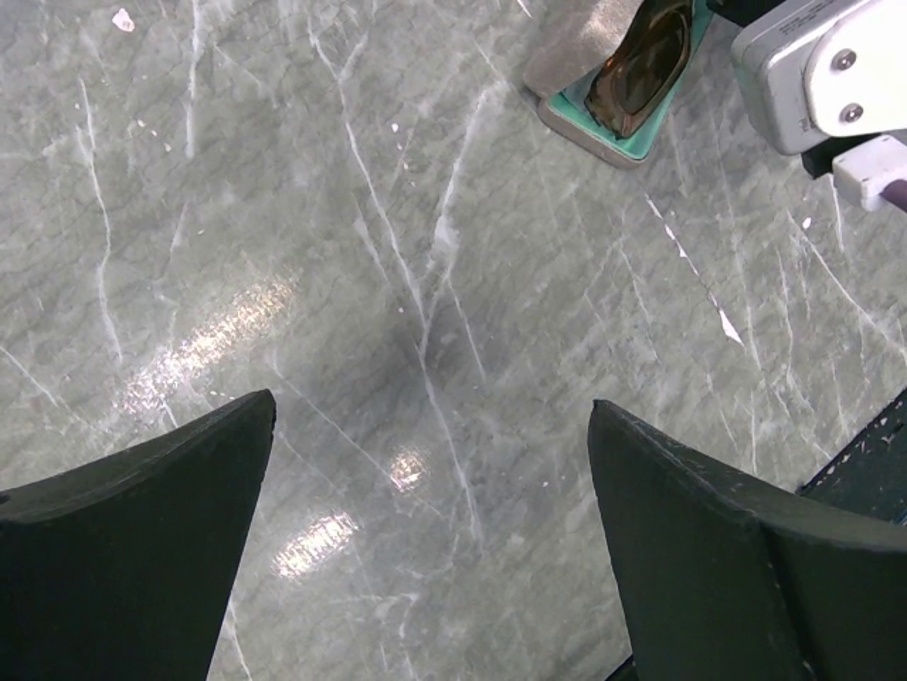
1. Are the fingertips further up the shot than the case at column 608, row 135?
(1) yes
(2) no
2
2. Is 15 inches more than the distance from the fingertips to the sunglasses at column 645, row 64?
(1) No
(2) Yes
2
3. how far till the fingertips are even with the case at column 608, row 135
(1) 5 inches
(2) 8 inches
2
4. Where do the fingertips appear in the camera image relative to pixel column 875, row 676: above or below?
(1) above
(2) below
1
